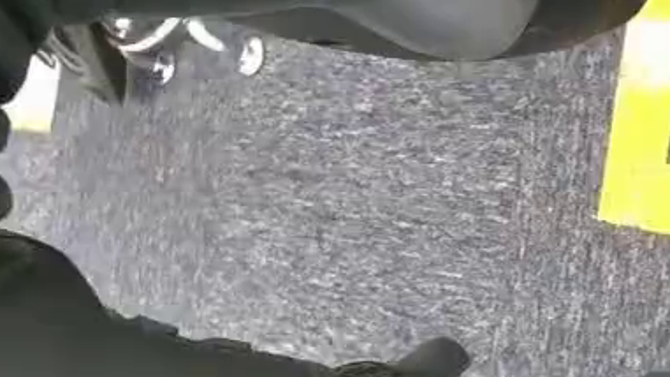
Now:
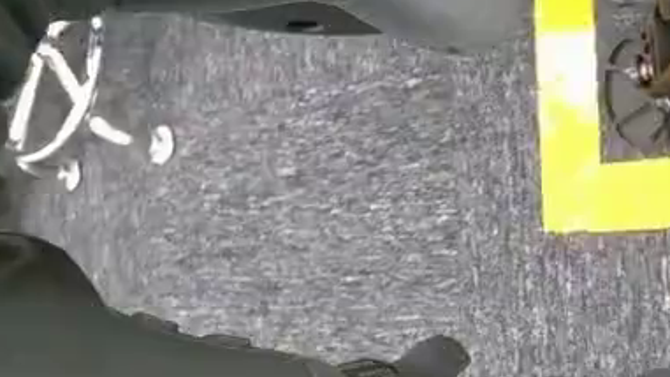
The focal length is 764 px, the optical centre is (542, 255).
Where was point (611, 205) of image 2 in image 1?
[668, 206]
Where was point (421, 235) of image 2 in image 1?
[477, 196]
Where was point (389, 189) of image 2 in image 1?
[456, 145]
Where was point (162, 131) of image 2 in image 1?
[254, 44]
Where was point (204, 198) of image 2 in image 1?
[282, 117]
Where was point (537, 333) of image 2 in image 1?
[570, 318]
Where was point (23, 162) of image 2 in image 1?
[126, 51]
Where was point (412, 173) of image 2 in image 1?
[481, 134]
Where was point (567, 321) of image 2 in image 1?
[602, 313]
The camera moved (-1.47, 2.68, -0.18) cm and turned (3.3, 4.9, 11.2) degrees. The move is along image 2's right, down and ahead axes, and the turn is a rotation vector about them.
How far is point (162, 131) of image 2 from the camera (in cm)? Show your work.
Same point in image 1: (254, 44)
Lens distortion: small
Corrected for the turn = (254, 44) rotated by (-3.3, -4.9, -11.2) degrees = (148, 151)
Shift in y = 151 − 131 = 20 px
Pixels from centre = 151 − 255 = -104 px
Depth = (focal length × move down − pixels from centre × move ahead) ÷ shift = (764 × 2.68 − (-104) × (-0.18)) ÷ 20 = (2047.52 − 18.72) ÷ 20 = 2028.8 ÷ 20 = 101.4 cm
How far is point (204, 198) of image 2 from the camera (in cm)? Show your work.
Same point in image 1: (282, 117)
Lens distortion: small
Corrected for the turn = (282, 117) rotated by (-3.3, -4.9, -11.2) degrees = (191, 219)
Shift in y = 219 − 198 = 21 px
Pixels from centre = 219 − 255 = -36 px
Depth = (focal length × move down − pixels from centre × move ahead) ÷ shift = (764 × 2.68 − (-36) × (-0.18)) ÷ 21 = (2047.52 − 6.48) ÷ 21 = 2041.04 ÷ 21 = 97.2 cm
